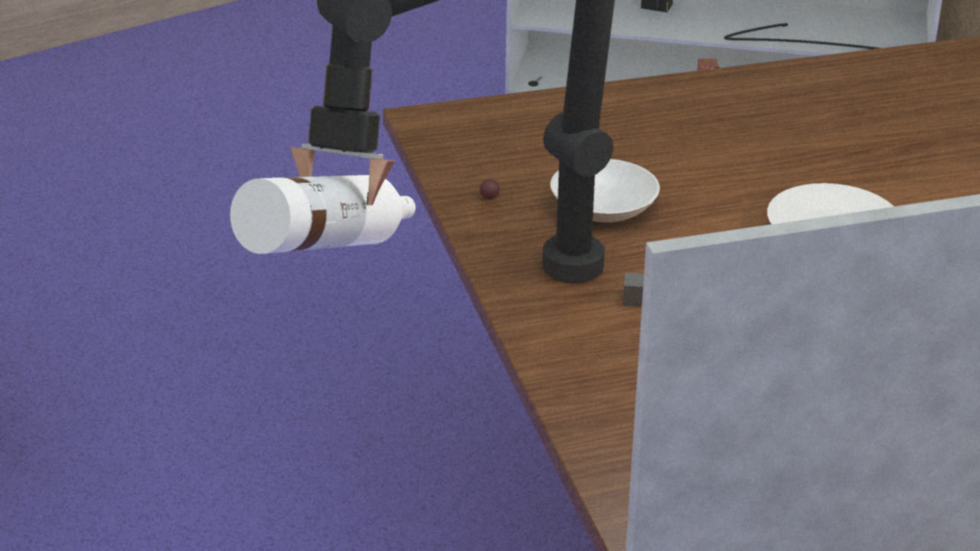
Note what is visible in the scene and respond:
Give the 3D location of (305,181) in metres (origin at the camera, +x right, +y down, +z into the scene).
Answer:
(-0.219, -0.111, 2.194)

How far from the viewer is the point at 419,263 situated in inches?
147.80

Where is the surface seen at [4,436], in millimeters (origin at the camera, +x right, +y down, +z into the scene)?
(-858, 285, 3261)

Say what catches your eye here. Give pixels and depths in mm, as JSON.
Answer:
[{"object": "ball", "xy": [489, 188], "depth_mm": 2712}, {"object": "bottle", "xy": [315, 213], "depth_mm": 2172}]

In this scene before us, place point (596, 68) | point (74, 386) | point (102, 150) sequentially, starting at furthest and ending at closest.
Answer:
point (102, 150), point (74, 386), point (596, 68)

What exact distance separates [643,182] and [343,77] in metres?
0.64

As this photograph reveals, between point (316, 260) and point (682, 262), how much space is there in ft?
6.79

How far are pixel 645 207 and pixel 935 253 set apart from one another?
83.8cm

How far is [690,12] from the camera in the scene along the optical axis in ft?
13.18

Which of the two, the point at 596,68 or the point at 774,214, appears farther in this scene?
the point at 774,214

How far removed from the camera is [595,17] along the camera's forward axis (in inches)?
92.57

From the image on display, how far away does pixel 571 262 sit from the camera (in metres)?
2.52

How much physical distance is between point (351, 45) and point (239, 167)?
6.176 feet

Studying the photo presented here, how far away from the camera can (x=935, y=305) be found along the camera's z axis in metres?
1.88

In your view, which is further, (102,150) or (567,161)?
(102,150)

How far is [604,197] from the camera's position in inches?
107.57

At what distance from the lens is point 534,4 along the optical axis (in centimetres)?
404.5

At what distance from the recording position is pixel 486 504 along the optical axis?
311.9 centimetres
